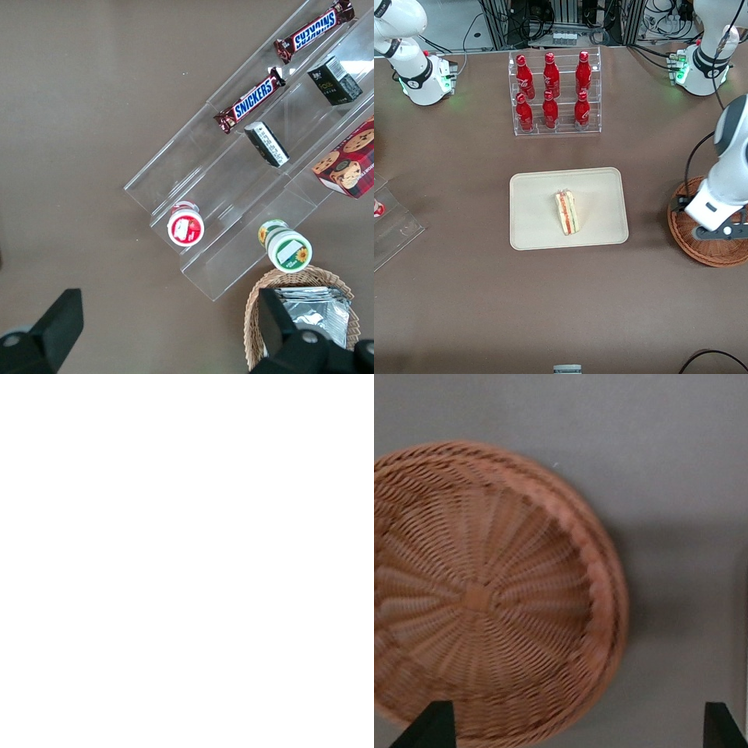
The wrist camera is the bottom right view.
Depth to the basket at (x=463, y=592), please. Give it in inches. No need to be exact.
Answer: around 17 in
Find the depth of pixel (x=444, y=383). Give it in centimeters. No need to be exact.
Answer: around 41 cm
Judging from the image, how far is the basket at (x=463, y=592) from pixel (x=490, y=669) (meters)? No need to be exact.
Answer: around 0.09 m
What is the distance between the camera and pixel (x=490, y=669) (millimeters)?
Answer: around 454 mm
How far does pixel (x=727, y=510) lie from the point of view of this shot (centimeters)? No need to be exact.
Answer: around 39 cm
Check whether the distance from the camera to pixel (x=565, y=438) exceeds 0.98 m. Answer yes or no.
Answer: no
